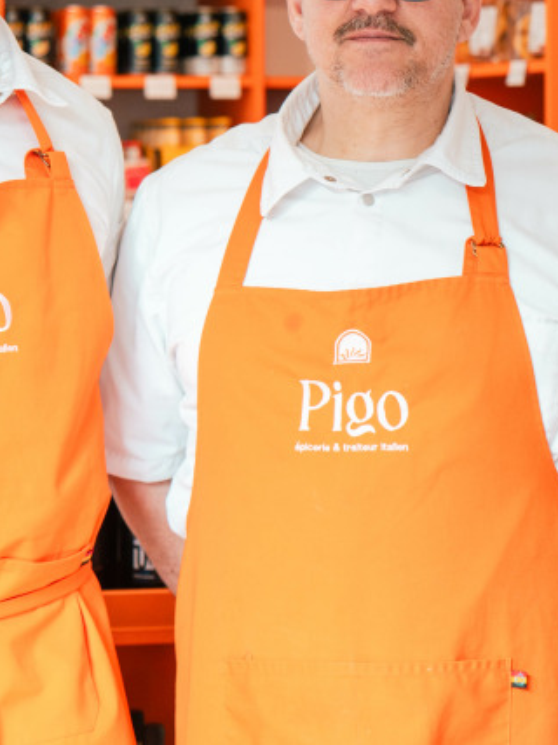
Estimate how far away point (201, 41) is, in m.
4.453
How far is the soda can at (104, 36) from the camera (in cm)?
438.3
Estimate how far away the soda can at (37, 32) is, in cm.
433.6
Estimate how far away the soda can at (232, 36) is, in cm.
446.1
